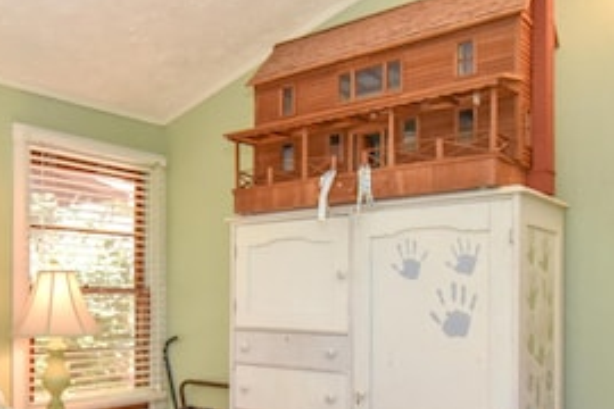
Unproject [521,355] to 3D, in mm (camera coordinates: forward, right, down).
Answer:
(2192, 627, 462)

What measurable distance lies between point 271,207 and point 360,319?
57 cm

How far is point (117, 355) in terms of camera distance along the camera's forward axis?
11.4 feet

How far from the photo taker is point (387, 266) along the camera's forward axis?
2.41m

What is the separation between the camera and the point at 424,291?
2335mm

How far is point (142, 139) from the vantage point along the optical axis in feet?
12.4

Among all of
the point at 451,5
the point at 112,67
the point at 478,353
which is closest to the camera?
the point at 478,353

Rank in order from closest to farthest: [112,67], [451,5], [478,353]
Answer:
[478,353]
[451,5]
[112,67]

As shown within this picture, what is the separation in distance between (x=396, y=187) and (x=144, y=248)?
1.76 metres

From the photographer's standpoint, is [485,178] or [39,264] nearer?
[485,178]

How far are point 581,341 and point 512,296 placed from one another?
59 cm

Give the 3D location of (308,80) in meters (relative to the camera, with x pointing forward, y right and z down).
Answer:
(2.98, -0.02, -0.49)

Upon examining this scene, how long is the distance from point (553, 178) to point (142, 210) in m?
2.03

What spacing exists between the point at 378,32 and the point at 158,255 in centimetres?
164

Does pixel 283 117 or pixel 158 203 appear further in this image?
pixel 158 203

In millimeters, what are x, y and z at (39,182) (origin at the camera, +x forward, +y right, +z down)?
(3211, -1284, -115)

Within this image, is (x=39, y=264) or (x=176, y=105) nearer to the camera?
(x=39, y=264)

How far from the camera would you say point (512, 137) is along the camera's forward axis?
8.39 feet

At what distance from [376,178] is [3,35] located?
1648 mm

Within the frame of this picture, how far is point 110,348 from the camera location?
3.44m

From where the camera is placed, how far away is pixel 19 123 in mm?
3125

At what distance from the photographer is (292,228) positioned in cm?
264

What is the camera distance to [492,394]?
7.16 ft
